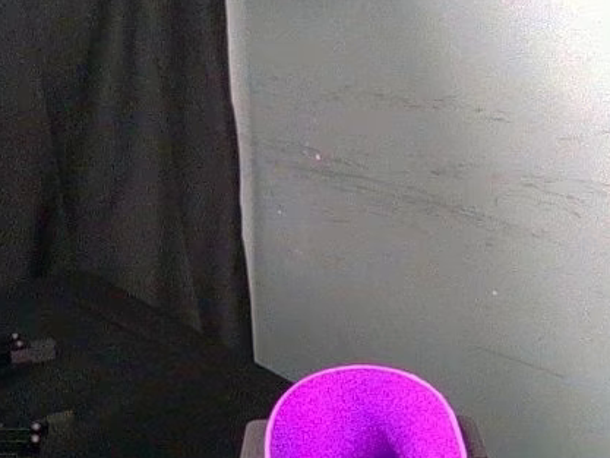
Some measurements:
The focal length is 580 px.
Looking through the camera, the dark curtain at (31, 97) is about 0.843m away.
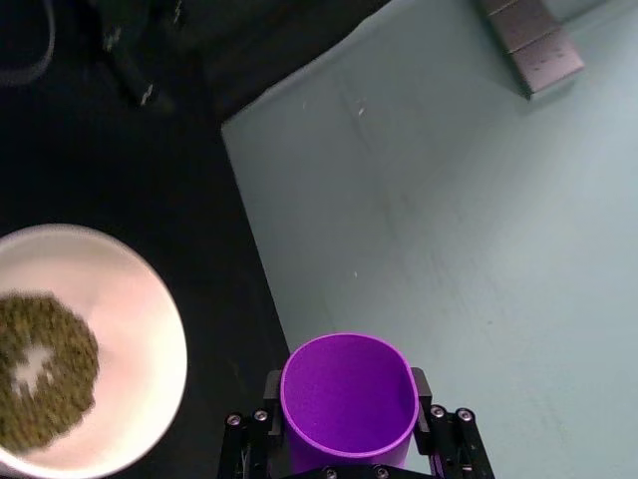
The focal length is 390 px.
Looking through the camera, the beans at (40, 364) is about 0.240m away.
